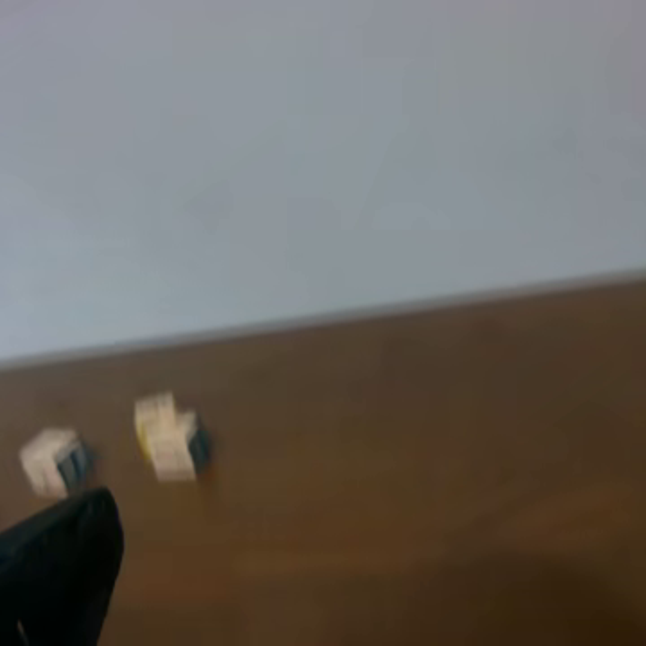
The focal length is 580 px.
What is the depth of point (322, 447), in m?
0.433
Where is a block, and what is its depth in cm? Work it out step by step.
Location: (52, 456)
Edge pixels: (29, 477), (83, 447)
Size in the image = √((83 − 29)² + (477 − 447)²) = 62 px
Physical size ≈ 4.4 cm
Distance from the camera = focal length × physical size / size in the image = 580 × 4.4 / 62 = 41.2 cm
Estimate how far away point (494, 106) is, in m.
0.555
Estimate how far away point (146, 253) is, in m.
0.607
